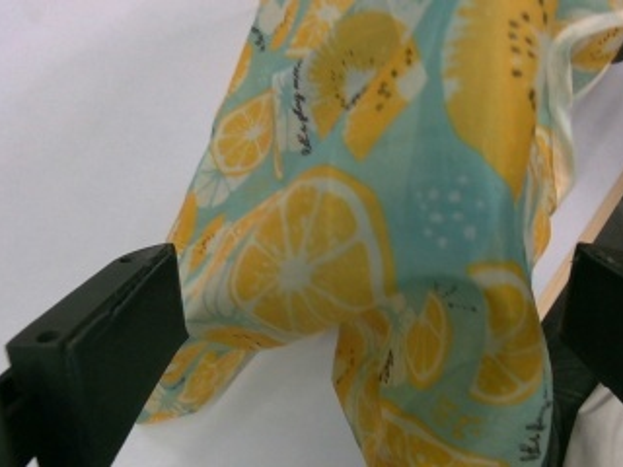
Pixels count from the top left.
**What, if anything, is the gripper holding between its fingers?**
The gripper does not appear to be holding anything, although a patterned fabric lies between its open fingers.

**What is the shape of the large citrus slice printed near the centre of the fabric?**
The large citrus slice is roughly round.

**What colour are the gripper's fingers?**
Black

**Is it the case that the cloth at (x=386, y=195) is closer to the camera than the spot at (x=41, y=341)?**
No

